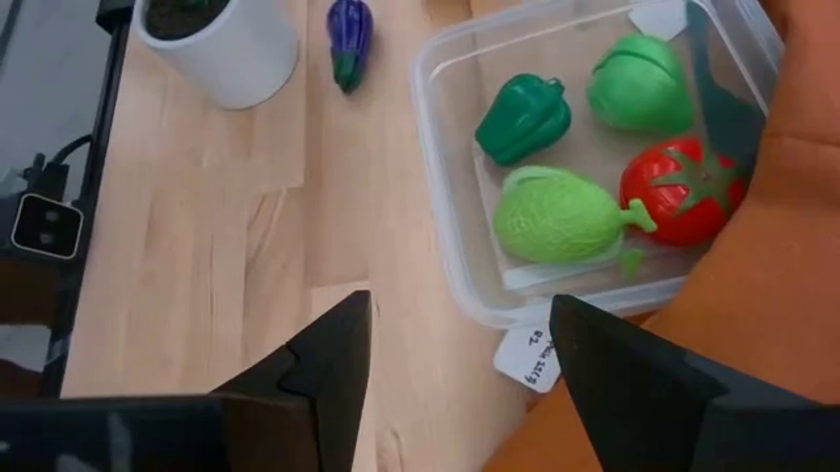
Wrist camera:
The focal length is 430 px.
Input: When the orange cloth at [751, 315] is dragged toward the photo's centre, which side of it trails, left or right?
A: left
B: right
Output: B
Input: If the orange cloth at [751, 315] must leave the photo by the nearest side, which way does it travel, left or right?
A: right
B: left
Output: A
